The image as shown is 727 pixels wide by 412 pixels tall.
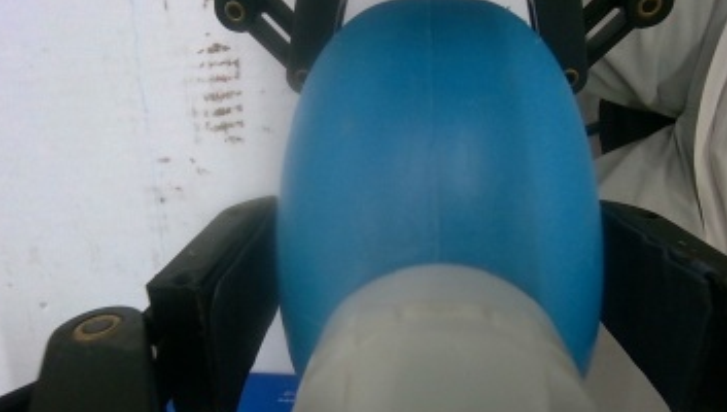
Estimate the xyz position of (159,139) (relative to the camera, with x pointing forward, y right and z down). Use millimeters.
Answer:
(353, -156, -51)

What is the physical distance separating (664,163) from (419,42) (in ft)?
1.581

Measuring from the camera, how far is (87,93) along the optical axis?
353 mm

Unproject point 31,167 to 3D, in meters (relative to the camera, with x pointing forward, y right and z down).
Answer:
(0.371, -0.264, -0.030)

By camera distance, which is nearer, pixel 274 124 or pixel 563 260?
pixel 563 260

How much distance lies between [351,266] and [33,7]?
0.397m

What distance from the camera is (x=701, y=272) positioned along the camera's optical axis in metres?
0.066

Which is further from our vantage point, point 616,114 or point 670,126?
point 616,114

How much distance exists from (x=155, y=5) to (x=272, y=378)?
0.300m

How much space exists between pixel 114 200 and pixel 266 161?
13.1 cm

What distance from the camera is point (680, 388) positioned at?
71 millimetres

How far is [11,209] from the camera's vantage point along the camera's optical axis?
38.1 cm

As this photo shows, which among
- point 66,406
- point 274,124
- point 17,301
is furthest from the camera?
point 17,301

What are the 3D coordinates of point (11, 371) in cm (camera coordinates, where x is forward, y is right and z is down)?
(41.3, -31.3, 14.8)

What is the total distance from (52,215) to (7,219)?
0.132 feet

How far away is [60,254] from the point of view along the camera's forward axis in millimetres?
383

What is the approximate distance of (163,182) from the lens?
35.9 cm

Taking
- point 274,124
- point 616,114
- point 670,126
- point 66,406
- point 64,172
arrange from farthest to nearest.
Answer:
point 616,114 > point 670,126 > point 64,172 > point 274,124 > point 66,406

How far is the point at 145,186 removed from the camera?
1.187 feet

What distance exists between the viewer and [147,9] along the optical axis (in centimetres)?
33.5

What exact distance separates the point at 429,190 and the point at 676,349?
0.050 meters

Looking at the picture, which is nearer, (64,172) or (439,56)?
(439,56)

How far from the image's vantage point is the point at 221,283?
7.5 centimetres
